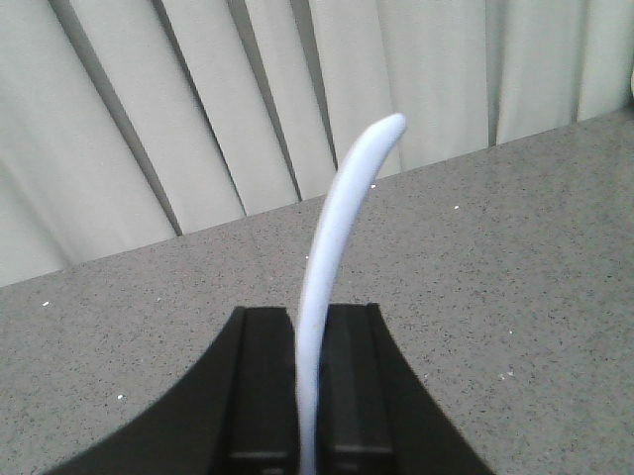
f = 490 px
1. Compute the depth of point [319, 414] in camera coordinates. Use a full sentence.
The camera is separated from point [319, 414] by 85 mm.
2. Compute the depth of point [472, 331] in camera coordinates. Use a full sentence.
The camera is separated from point [472, 331] by 470 mm.
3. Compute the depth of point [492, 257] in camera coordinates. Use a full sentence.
The camera is separated from point [492, 257] by 537 mm.
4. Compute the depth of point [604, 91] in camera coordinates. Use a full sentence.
The camera is separated from point [604, 91] by 695 mm.
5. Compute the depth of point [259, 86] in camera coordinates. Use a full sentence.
The camera is separated from point [259, 86] by 601 mm.
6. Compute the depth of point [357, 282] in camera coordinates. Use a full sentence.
The camera is separated from point [357, 282] by 552 mm.
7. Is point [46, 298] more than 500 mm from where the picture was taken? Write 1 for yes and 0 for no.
1
